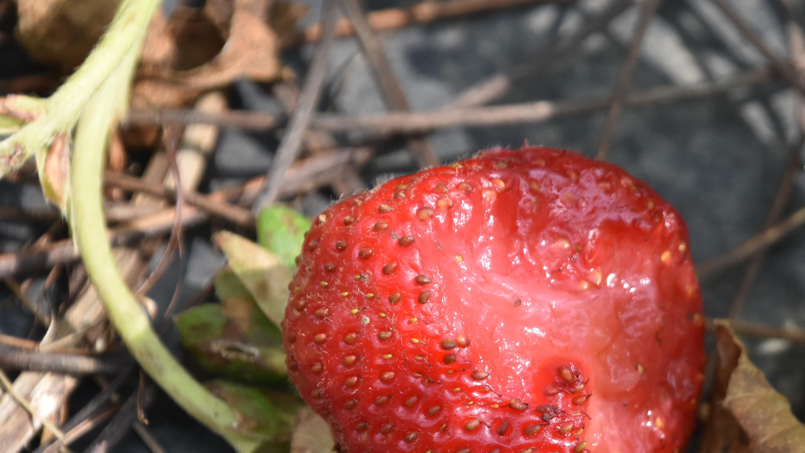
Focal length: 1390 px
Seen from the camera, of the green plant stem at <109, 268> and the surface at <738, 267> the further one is the surface at <738, 267>.
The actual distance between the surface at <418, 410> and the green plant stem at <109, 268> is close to 29 mm.
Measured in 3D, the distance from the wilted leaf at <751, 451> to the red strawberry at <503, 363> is 22 mm.
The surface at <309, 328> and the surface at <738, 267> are 47 mm apart.
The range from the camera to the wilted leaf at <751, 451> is 106 mm.
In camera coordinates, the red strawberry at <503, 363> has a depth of 97 mm.
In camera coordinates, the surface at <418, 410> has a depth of 95 mm.
